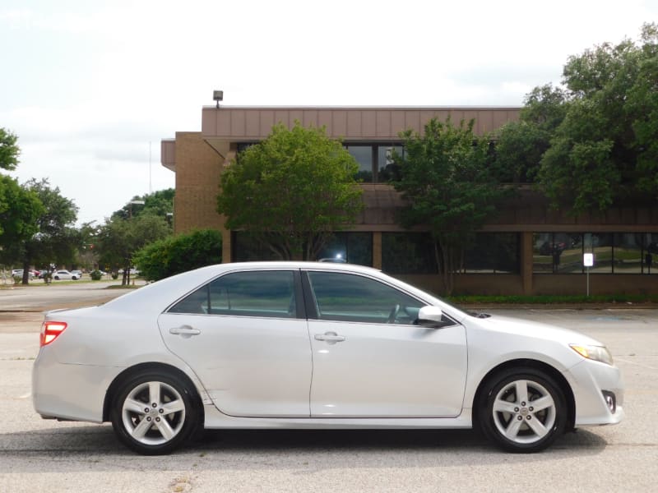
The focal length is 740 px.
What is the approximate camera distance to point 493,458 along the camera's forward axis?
236 inches

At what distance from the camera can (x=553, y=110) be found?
3180cm

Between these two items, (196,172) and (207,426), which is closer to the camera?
(207,426)

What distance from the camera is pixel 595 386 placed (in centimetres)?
612

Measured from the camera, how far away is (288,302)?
20.5 ft

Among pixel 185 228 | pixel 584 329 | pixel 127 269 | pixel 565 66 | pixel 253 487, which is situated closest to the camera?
pixel 253 487

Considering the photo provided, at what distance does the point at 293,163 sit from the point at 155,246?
11995 mm

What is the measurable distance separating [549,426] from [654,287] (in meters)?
31.9

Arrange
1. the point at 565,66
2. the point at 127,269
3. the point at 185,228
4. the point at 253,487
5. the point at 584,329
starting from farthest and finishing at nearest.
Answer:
1. the point at 127,269
2. the point at 185,228
3. the point at 565,66
4. the point at 584,329
5. the point at 253,487

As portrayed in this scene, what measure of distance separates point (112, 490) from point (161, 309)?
1.58 m

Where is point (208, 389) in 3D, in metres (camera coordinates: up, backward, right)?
(-1.16, -6.03, -0.98)

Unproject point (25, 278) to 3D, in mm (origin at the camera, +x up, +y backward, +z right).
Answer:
(-3197, -73312, -29830)

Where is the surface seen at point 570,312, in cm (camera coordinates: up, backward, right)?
(-236, -2655, 860)

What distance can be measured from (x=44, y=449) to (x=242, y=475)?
2.01 m

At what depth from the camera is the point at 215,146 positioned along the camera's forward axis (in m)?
37.1

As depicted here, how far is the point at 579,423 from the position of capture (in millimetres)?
6109

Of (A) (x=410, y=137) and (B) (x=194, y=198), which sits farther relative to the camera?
(B) (x=194, y=198)

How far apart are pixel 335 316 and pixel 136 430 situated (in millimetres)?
1862

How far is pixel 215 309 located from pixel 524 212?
98.8ft

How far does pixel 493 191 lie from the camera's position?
30.9 m

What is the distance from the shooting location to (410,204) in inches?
1288

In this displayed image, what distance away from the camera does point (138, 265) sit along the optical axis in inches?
1487

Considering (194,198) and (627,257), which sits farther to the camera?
(194,198)
